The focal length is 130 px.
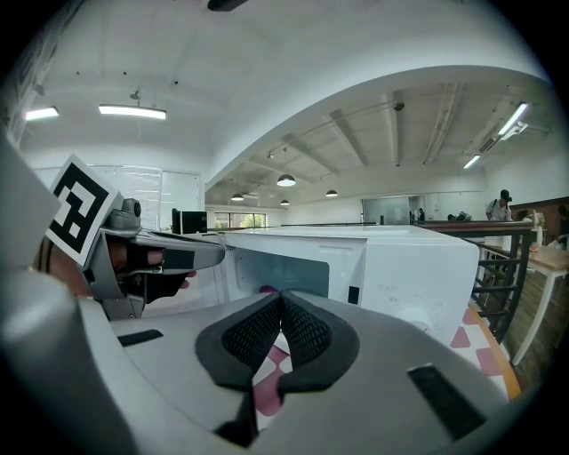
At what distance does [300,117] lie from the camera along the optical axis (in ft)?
3.73

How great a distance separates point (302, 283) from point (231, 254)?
255 mm

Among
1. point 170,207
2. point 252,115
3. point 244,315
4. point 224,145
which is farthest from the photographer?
point 170,207

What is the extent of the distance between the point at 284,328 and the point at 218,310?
0.06 meters

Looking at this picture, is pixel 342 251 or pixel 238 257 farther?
pixel 238 257

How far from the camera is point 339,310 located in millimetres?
72

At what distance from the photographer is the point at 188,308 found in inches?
10.25

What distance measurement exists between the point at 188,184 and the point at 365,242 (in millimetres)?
3568

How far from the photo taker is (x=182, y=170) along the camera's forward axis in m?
2.52

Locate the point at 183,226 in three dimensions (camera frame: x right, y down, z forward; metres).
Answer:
(-1.244, 0.015, 1.462)

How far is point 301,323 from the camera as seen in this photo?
0.08m

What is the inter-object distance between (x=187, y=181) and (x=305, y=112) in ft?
9.56

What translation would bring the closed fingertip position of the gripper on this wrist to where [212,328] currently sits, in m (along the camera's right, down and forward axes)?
(-0.029, -0.001, -0.053)

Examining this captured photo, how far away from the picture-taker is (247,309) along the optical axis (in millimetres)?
75

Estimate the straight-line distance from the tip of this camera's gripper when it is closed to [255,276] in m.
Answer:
0.34

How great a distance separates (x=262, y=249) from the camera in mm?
223

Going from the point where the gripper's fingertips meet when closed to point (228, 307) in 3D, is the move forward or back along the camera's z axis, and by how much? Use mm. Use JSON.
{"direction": "back", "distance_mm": 32}

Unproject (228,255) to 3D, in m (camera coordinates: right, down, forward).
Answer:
(-0.139, 0.078, 0.327)

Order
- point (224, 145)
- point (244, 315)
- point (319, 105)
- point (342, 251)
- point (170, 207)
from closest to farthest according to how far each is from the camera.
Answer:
1. point (244, 315)
2. point (342, 251)
3. point (319, 105)
4. point (224, 145)
5. point (170, 207)

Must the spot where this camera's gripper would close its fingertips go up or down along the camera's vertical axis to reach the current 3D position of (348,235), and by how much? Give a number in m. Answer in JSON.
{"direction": "up", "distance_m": 0.042}

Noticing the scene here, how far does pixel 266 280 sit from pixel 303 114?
57.25 inches

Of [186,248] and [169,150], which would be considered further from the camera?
[169,150]

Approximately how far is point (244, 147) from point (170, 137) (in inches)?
86.95

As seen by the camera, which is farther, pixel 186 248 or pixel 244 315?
pixel 186 248

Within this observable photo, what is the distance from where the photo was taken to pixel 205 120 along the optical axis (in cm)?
219.2

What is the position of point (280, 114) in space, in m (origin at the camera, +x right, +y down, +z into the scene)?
(-0.028, -1.207, 1.220)

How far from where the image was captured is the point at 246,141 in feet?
5.50
